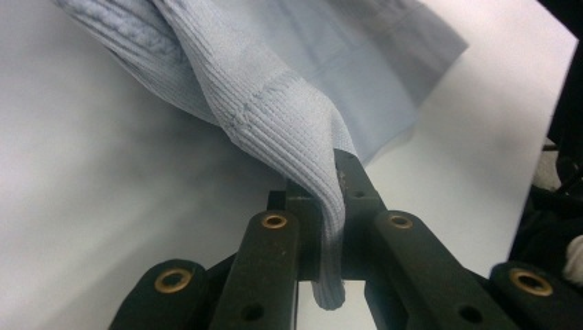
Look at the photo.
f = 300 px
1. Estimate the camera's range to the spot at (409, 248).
The spot at (409, 248) lies at roughly 6.4 centimeters from the camera.
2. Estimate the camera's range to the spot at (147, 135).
The spot at (147, 135) lies at roughly 14.6 centimeters from the camera.
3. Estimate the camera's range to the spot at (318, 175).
The spot at (318, 175) lies at roughly 8.5 centimeters from the camera.
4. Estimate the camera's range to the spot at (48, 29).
The spot at (48, 29) lies at roughly 15.2 centimeters from the camera.
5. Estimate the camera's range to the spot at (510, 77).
The spot at (510, 77) lies at roughly 28.9 centimeters from the camera.
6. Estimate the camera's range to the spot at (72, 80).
The spot at (72, 80) lies at roughly 14.5 centimeters from the camera.
